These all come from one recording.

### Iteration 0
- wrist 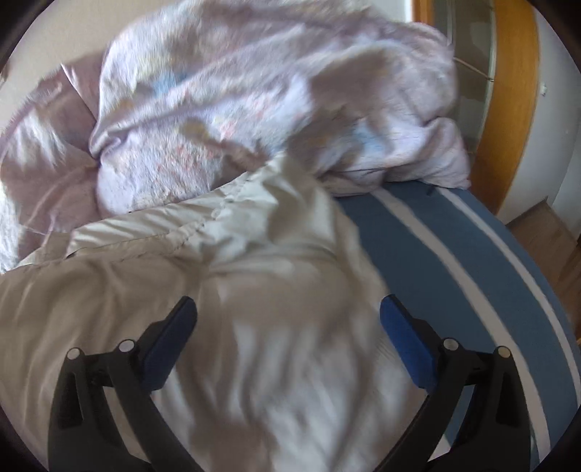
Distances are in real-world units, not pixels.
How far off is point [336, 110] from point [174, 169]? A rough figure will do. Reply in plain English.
From point [174, 169] to point [336, 110] it is 17 centimeters.
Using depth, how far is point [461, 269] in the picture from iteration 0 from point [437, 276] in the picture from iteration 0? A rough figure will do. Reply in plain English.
As the crow flies, point [461, 269] in the picture from iteration 0 to point [437, 276] in the picture from iteration 0 is 4 centimeters.

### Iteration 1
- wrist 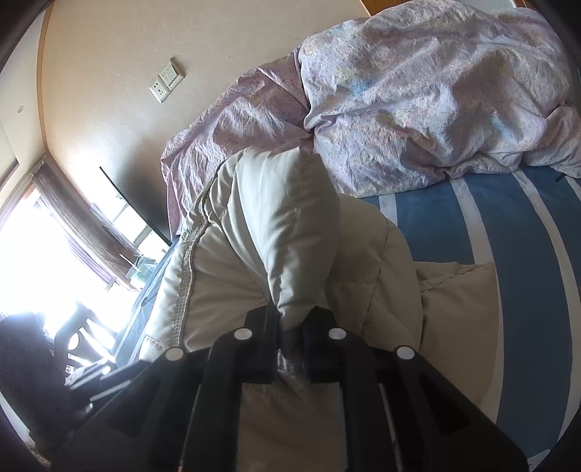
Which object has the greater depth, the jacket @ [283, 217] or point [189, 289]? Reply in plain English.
Ranking the jacket @ [283, 217] and point [189, 289] by depth, the farther comes out as point [189, 289].
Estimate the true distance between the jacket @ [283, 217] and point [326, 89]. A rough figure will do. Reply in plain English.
The Euclidean distance from the jacket @ [283, 217] to point [326, 89] measures 33 centimeters.
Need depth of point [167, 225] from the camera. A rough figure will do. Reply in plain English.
By my estimate, point [167, 225] is 117 centimeters from the camera.

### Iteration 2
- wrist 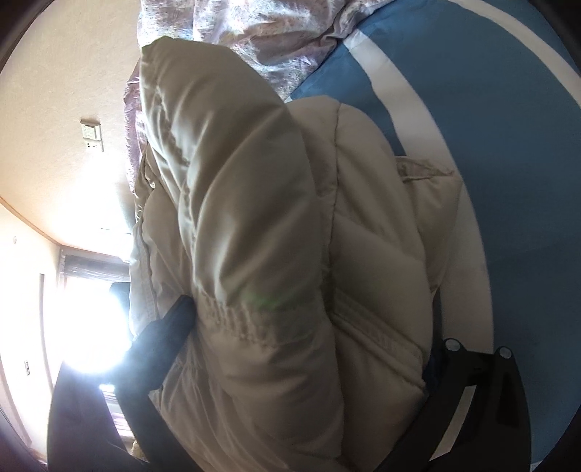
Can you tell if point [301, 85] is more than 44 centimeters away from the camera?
no
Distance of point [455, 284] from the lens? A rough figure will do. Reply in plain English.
Point [455, 284] has a depth from the camera of 8 centimeters.
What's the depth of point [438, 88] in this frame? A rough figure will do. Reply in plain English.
From where the picture was taken, point [438, 88] is about 9 centimeters away.
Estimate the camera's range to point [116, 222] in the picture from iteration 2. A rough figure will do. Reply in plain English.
The distance from the camera to point [116, 222] in the picture from iteration 2 is 108 centimeters.
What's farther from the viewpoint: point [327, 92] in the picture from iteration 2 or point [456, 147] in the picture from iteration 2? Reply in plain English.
Of point [327, 92] in the picture from iteration 2 and point [456, 147] in the picture from iteration 2, the one farther from the camera is point [327, 92] in the picture from iteration 2.
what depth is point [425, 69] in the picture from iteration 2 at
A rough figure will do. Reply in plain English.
The distance from the camera to point [425, 69] in the picture from iteration 2 is 10 centimeters.
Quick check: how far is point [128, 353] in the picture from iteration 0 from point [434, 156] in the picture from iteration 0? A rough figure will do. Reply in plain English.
distance from point [128, 353] in the picture from iteration 0 to point [434, 156] in the picture from iteration 0 is roughly 39 centimeters
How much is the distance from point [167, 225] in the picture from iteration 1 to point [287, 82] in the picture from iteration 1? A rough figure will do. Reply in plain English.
Measured point to point, point [167, 225] in the picture from iteration 1 and point [287, 82] in the picture from iteration 1 are 111 centimeters apart.
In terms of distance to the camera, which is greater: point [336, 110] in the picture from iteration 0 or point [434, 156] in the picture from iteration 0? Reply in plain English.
Of point [336, 110] in the picture from iteration 0 and point [434, 156] in the picture from iteration 0, the one farther from the camera is point [434, 156] in the picture from iteration 0.
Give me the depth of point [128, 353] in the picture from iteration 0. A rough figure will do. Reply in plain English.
Point [128, 353] in the picture from iteration 0 lies at roughly 6 centimeters from the camera.
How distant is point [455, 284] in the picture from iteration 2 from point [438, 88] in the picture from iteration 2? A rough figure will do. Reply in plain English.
The segment joining point [438, 88] in the picture from iteration 2 and point [455, 284] in the picture from iteration 2 has a length of 12 centimeters.
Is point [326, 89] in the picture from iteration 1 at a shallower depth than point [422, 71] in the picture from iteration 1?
no
